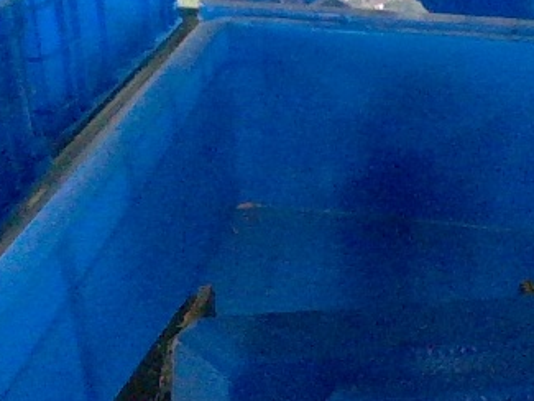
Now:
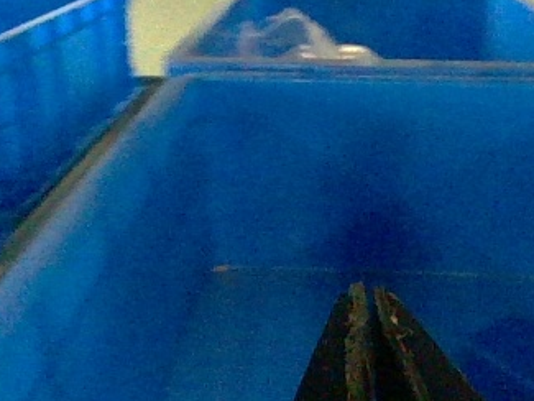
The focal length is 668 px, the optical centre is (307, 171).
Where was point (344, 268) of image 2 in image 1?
[363, 214]
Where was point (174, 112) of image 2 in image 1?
[205, 57]
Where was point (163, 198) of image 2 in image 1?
[190, 140]
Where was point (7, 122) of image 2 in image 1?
[50, 52]
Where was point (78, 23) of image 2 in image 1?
out of view
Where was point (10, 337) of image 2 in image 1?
[38, 271]
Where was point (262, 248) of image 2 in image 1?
[286, 190]
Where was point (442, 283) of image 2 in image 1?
[459, 235]
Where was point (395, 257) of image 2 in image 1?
[414, 206]
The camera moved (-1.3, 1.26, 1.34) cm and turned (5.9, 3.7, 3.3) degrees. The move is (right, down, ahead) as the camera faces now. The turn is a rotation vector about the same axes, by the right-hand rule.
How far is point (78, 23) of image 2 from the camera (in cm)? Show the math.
Same point in image 1: out of view, so can't triangulate
Depth ≈ 74.2 cm
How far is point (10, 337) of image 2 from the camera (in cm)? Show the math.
Same point in image 1: (38, 271)
Lens distortion: small
Without the rotation = (38, 271) rotated by (-5.9, -3.7, -3.3) degrees = (-12, 364)
Disparity in y = 364 − 337 = 27 px
Pixels from centre = 364 − 171 = 193 px
Depth = (focal length × move down − pixels from centre × move ahead) ÷ disparity = (668 × 1.26 − 193 × 1.34) ÷ 27 = (841.68 − 258.62) ÷ 27 = 583.06 ÷ 27 = 21.6 cm
